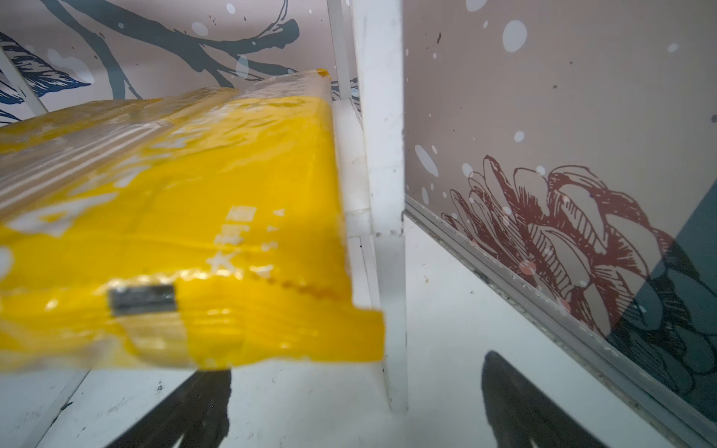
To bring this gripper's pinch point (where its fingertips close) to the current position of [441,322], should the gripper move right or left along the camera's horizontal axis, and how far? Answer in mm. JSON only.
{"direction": "right", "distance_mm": 77}

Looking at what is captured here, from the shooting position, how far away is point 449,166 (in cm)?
36.2

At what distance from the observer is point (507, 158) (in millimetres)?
272

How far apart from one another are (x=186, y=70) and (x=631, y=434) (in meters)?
0.58

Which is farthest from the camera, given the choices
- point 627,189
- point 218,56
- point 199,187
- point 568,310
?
point 218,56

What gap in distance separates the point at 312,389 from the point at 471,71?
0.33 m

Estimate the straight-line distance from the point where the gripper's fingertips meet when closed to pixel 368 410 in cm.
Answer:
12.1

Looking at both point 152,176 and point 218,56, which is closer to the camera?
point 152,176

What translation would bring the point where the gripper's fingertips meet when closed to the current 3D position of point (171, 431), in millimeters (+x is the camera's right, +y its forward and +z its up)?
(-47, -29, -1)

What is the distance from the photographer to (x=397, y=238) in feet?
0.31

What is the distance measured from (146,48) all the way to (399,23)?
45.1 centimetres

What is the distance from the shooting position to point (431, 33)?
0.31m

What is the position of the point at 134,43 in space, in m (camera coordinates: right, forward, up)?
(-0.301, 0.339, 0.223)

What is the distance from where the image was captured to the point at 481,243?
0.35 metres

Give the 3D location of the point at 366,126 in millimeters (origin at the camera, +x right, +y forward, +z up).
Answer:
(3, 71, 25)

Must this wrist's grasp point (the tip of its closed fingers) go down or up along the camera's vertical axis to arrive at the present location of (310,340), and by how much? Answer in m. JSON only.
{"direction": "up", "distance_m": 0.031}

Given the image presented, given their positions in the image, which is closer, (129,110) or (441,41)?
(129,110)

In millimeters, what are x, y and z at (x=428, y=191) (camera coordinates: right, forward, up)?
(121, 428, 45)

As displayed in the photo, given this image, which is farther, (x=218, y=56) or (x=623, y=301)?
(x=218, y=56)

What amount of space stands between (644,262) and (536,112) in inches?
5.56

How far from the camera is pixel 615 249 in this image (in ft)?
0.69

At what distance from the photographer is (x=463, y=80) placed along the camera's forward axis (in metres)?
0.29

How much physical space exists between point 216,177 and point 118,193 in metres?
0.02

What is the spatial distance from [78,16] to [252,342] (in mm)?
491

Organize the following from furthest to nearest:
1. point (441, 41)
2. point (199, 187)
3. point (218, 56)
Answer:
1. point (218, 56)
2. point (441, 41)
3. point (199, 187)

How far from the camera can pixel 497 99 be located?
259mm

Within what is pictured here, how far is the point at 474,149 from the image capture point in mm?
308
